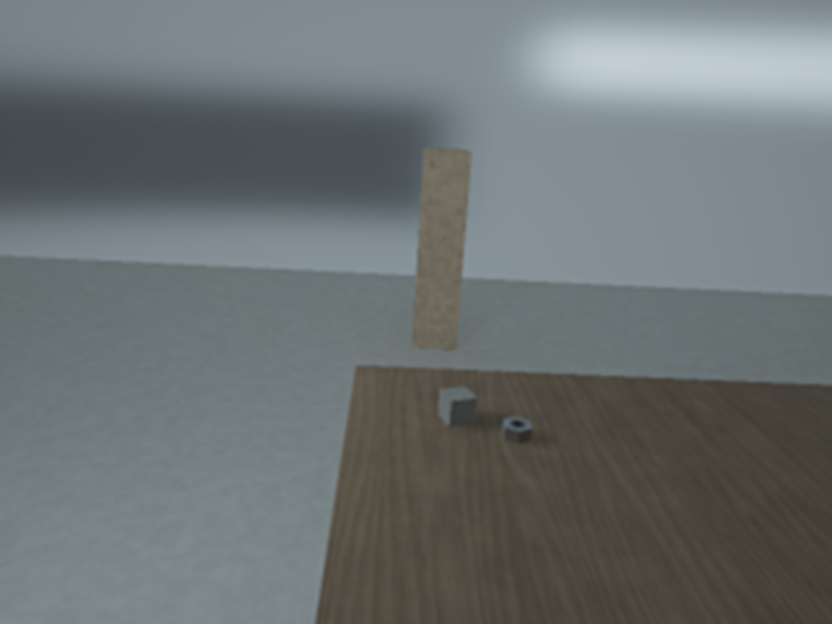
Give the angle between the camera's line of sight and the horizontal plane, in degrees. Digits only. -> 18
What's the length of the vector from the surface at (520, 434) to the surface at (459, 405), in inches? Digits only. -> 3.9
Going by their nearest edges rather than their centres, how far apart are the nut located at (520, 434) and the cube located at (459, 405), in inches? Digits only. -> 1.8
